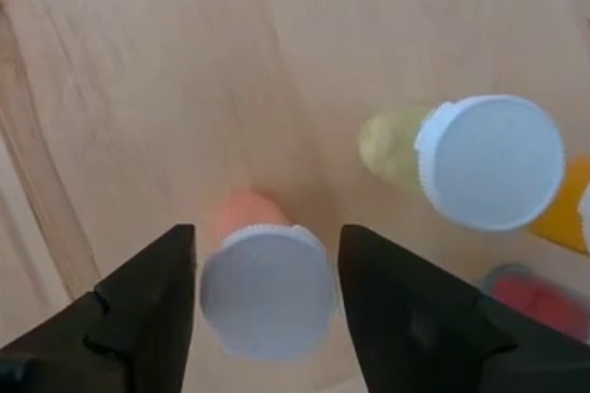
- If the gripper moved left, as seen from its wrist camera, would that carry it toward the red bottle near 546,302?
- no
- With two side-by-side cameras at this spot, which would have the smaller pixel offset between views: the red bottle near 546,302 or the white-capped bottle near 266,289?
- the red bottle
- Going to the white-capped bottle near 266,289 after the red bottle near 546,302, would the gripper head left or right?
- left
